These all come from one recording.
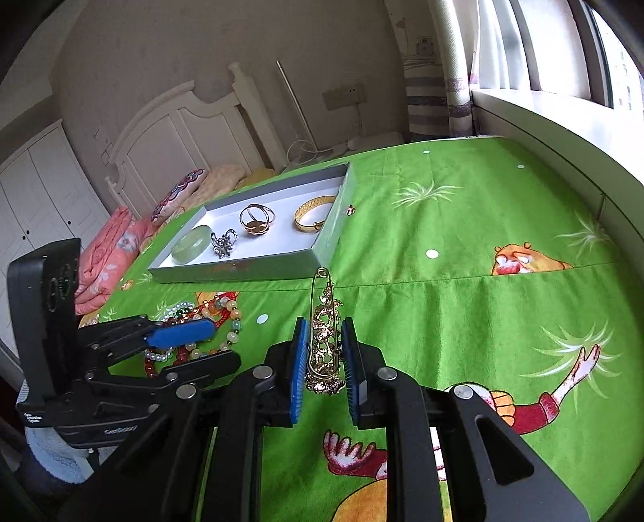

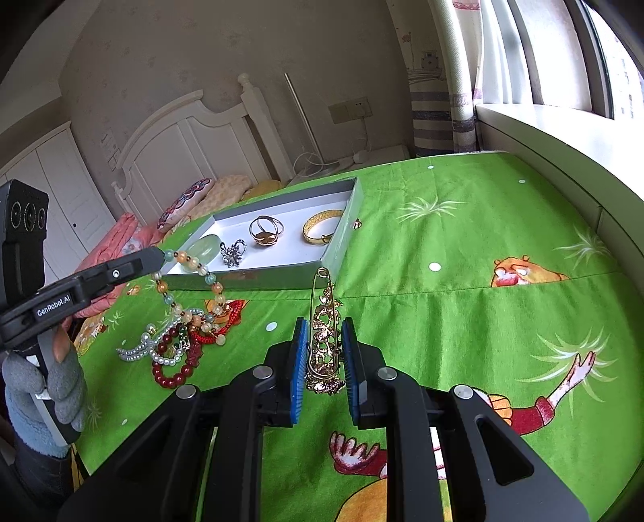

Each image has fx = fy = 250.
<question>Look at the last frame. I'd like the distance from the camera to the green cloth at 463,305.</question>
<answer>I'd say 6 in.</answer>
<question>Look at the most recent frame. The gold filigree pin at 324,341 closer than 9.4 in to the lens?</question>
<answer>Yes.</answer>
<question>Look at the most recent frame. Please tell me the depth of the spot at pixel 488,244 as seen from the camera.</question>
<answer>The camera is 7 in from the spot at pixel 488,244.</answer>
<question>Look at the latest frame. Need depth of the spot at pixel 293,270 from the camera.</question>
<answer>About 8 in from the camera.</answer>
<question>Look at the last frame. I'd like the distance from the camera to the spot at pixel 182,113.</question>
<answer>38 in or so.</answer>
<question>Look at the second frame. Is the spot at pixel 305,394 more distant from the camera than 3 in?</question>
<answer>Yes.</answer>
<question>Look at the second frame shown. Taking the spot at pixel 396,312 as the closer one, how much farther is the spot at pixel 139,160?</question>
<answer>I'd say 41 in.</answer>
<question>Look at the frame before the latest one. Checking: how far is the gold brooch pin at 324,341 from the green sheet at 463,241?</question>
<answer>About 5 in apart.</answer>
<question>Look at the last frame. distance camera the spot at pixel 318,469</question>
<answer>Looks like 4 in.</answer>
